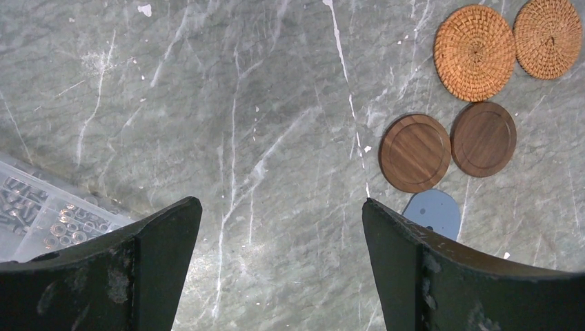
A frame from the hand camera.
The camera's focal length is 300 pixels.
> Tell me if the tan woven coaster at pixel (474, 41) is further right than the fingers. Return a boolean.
True
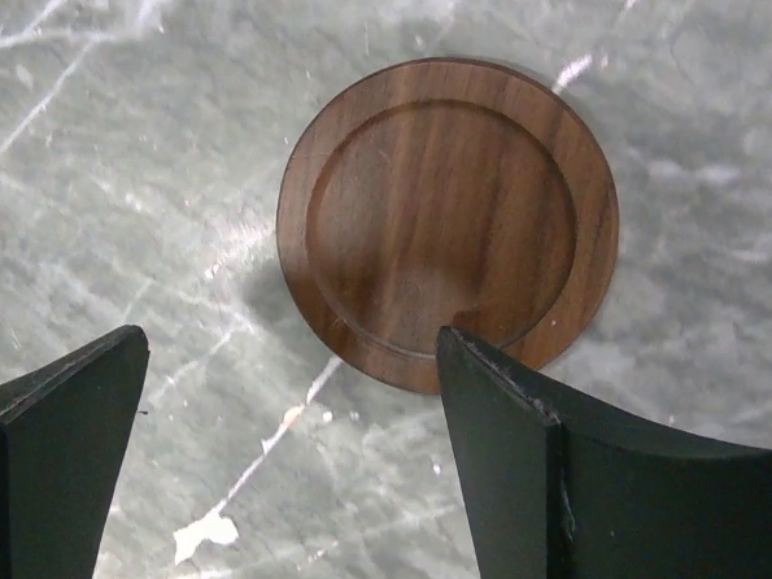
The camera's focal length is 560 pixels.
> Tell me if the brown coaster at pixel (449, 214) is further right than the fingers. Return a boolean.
True
